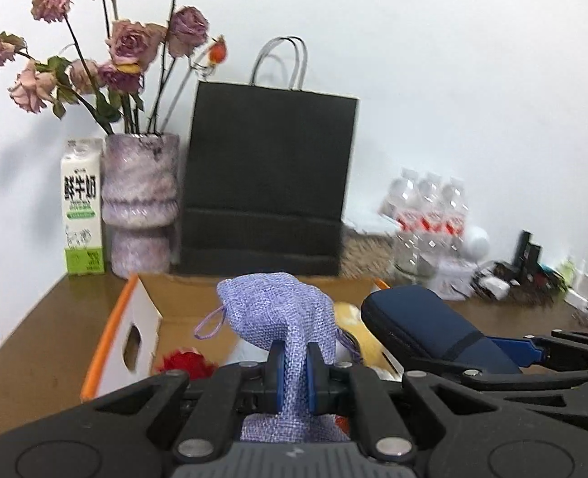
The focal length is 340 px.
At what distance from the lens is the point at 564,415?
2.99 inches

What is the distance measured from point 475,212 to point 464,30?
0.438 metres

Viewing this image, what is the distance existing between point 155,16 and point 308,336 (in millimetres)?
646

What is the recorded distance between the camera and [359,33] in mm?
570

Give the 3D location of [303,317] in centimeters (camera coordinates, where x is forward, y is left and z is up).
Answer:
(15.5, -0.4, -3.6)

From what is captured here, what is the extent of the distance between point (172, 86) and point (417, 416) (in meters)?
0.627

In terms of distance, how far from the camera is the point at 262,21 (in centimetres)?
53.9

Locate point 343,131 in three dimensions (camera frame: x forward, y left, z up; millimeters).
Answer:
(505, -77, 169)

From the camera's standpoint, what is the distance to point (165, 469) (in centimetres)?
4.8

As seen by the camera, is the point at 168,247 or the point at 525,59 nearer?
the point at 168,247

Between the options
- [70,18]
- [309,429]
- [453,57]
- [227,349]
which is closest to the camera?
[309,429]

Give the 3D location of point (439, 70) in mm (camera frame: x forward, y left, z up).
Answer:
(613, -308, 367)

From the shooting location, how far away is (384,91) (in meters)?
0.613

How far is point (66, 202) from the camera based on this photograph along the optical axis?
0.478 metres

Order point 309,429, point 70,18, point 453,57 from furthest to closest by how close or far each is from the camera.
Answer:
point 453,57 > point 70,18 > point 309,429

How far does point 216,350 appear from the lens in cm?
38.1

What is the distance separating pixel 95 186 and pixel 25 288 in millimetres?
371

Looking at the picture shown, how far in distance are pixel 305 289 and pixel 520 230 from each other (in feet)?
2.789

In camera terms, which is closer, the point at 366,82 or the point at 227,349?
the point at 227,349

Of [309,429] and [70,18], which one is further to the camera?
[70,18]

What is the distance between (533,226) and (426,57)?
543 millimetres

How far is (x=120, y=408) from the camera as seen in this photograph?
0.231 ft

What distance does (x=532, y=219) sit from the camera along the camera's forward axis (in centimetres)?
76.3
